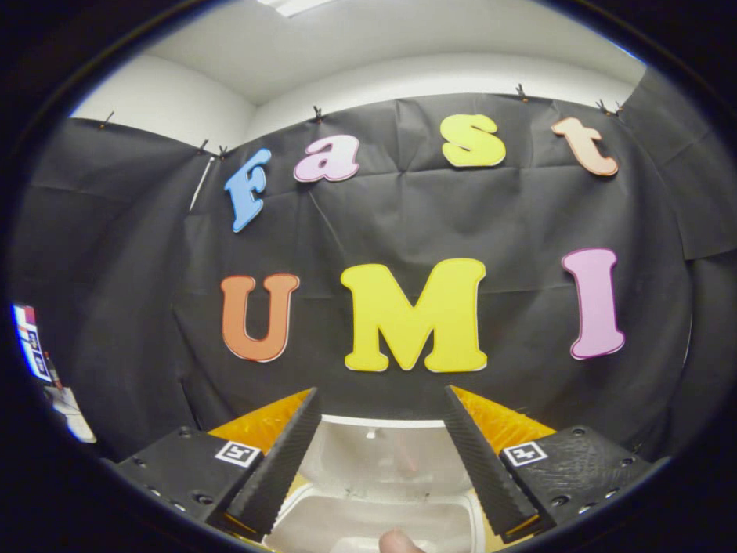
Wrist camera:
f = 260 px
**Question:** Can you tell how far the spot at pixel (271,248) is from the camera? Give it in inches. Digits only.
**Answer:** 28.8

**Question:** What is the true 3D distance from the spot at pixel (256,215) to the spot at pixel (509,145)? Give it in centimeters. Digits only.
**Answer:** 85.4

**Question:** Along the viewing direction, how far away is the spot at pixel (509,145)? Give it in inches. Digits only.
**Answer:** 21.7

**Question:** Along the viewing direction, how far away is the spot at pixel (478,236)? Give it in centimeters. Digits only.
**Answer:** 55.6

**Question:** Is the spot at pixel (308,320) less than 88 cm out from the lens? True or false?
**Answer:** true

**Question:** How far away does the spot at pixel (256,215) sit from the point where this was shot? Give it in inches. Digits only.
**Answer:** 30.8

